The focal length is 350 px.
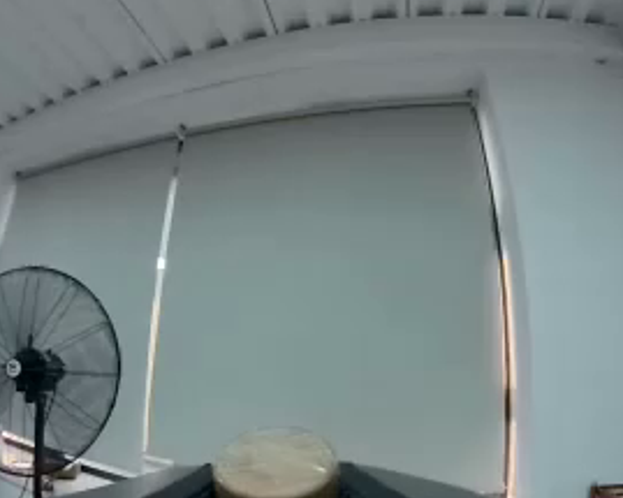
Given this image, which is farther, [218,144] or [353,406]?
[218,144]

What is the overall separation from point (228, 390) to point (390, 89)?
6.079 ft

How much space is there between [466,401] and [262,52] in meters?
2.091

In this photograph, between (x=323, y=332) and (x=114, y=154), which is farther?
(x=114, y=154)

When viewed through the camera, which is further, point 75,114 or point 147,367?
point 75,114

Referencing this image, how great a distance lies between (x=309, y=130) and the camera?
200.6cm

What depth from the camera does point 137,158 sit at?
2.229 m

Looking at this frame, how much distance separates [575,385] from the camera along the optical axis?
115.7 cm

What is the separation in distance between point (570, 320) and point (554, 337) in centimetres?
10.2

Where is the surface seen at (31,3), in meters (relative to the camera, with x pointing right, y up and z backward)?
(-1.547, 1.470, -1.458)

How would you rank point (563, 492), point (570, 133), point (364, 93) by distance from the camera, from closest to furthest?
point (563, 492)
point (570, 133)
point (364, 93)

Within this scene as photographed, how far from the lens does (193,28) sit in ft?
6.061

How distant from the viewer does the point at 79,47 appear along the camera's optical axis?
6.015 feet

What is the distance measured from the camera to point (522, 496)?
1105mm

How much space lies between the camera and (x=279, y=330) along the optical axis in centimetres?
164.1

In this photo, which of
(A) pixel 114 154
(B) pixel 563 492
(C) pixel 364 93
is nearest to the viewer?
(B) pixel 563 492

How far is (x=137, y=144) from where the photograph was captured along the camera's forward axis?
2.279m

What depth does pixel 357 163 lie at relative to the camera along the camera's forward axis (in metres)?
1.873

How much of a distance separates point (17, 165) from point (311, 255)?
9.047ft

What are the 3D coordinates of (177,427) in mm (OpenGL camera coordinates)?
(-678, -901, -1554)

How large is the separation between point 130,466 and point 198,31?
2516 millimetres

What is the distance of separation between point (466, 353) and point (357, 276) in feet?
1.996

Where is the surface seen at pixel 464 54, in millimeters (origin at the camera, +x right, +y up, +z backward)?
(827, 1055, -1736)
